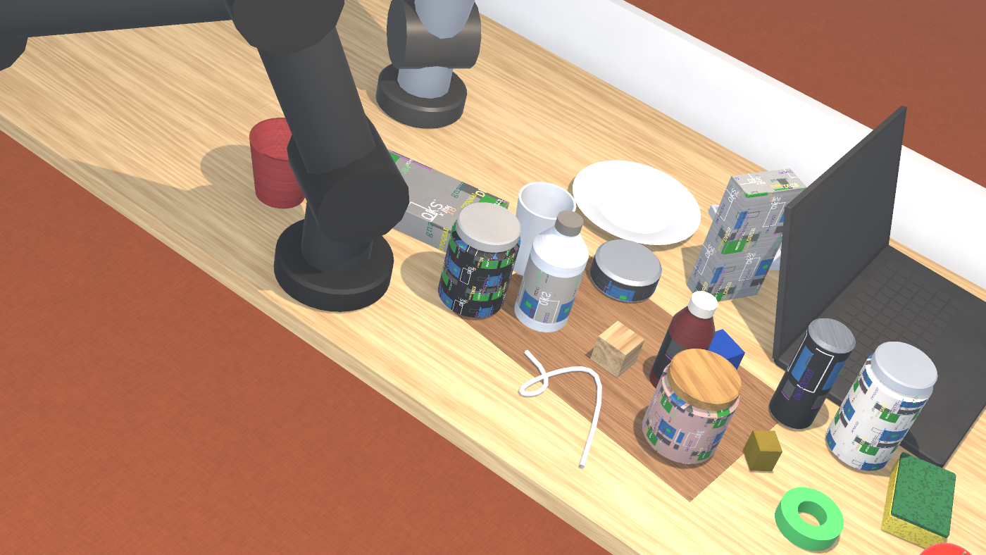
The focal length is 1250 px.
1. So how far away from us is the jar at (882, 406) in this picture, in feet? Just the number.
4.4
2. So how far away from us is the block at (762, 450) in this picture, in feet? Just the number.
4.4
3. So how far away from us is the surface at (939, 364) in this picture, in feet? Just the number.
5.1
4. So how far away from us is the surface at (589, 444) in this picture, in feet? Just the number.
4.4
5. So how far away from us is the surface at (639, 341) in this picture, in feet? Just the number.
4.7
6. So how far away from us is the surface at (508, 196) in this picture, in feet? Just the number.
5.4
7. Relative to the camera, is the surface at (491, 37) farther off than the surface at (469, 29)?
yes
